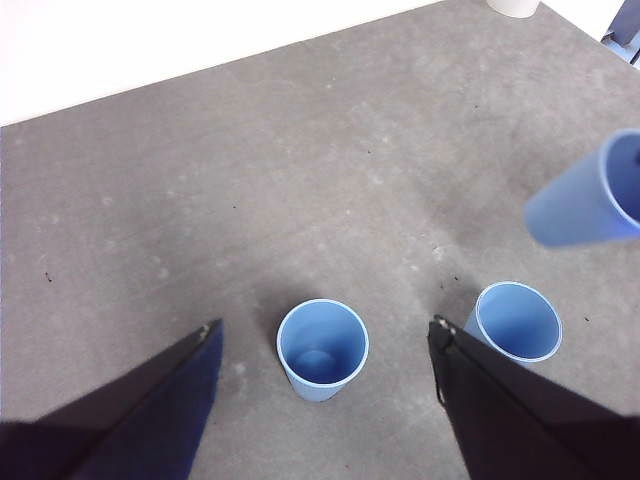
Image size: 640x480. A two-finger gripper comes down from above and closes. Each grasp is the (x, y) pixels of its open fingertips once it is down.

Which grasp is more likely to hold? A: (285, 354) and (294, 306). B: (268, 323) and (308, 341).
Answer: B

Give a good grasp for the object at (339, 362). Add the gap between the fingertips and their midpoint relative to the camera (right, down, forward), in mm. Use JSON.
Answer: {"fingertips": [[275, 341], [366, 362]], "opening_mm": 90, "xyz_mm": [-7, 107, 435]}

